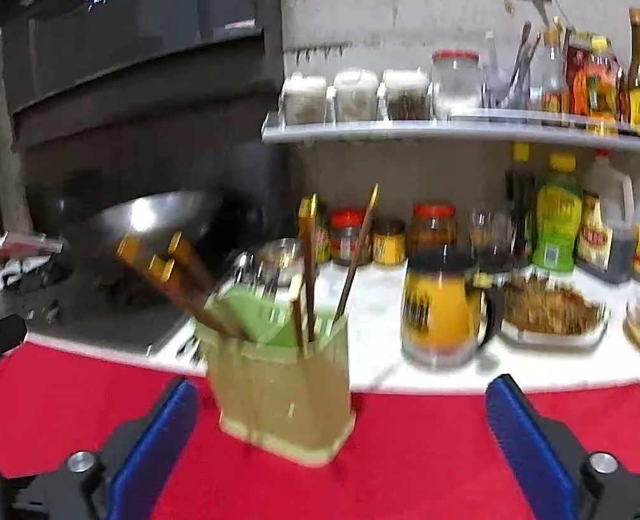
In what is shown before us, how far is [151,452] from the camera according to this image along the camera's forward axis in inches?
3.27

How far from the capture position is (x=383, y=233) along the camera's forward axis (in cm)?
77.7

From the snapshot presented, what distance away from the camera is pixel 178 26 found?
0.685 meters

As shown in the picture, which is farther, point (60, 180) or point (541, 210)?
point (60, 180)

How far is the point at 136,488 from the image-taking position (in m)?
0.071

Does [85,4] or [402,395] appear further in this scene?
[85,4]

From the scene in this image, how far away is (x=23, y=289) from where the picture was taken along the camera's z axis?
78.8cm

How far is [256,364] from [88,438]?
0.848 ft

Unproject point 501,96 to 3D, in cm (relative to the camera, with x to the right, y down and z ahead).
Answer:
(31.6, -29.3, 59.0)

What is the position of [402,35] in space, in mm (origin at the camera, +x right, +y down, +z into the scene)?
(157, -444, 663)

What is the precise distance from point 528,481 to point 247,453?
1.112 feet

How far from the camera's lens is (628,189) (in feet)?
1.847

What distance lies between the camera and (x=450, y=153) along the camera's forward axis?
2.383ft

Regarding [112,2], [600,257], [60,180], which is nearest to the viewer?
[600,257]

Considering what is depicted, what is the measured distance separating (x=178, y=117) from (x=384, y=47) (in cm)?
47.7

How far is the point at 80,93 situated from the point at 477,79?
0.936 meters

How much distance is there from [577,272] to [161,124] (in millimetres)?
986

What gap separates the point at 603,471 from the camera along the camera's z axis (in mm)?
58

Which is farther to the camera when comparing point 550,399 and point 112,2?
point 112,2

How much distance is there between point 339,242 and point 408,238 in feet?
0.475

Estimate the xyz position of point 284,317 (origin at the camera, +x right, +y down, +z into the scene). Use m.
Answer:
(-0.036, 0.059, 0.396)

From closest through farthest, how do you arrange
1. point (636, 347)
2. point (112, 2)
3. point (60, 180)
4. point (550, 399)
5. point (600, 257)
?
1. point (550, 399)
2. point (636, 347)
3. point (600, 257)
4. point (112, 2)
5. point (60, 180)

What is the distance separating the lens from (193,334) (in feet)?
1.942
